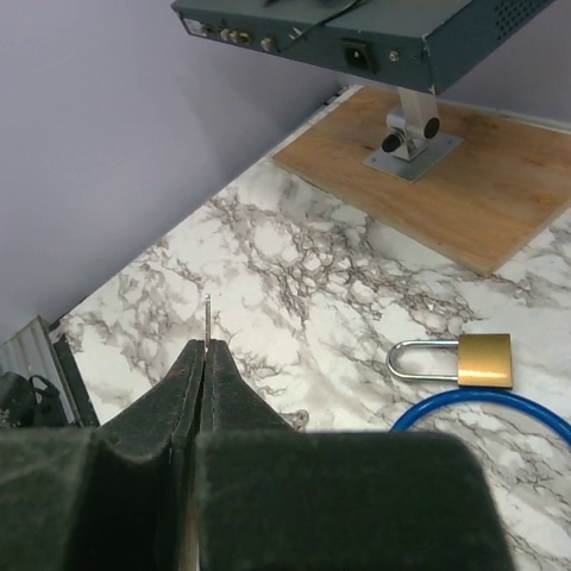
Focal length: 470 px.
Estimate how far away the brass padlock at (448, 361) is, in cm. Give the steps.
Real size ≈ 11.5 cm
Endpoints: (387, 361), (510, 361)
Size in pixels = 510 − 387 = 123 px
Depth = focal length × real size ÷ size in pixels = 470 × 11.5 ÷ 123 = 43.9 cm
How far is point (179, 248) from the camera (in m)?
0.803
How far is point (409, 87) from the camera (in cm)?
32.3
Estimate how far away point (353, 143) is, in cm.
74.6
